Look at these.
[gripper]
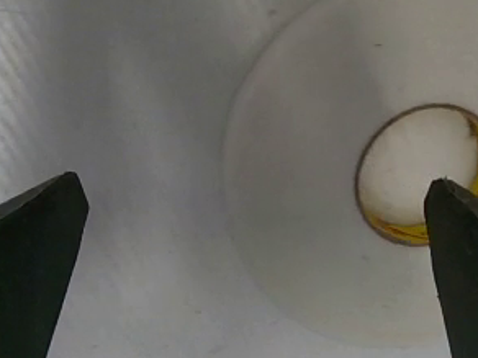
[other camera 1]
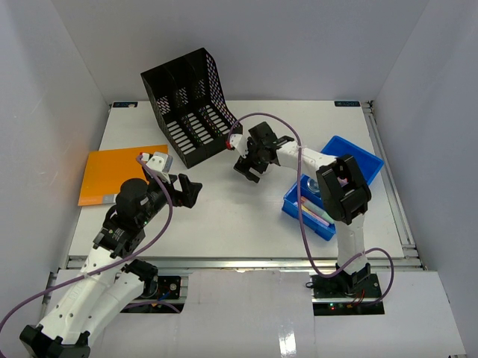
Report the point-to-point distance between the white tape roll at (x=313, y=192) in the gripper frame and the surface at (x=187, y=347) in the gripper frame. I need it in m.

0.061

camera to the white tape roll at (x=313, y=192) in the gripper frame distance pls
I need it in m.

0.180

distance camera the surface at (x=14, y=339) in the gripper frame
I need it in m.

0.117

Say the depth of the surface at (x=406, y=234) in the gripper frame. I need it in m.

0.188

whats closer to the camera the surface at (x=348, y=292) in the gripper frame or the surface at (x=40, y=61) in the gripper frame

surface at (x=40, y=61) in the gripper frame

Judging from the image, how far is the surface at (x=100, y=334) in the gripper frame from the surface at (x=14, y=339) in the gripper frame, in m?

0.076

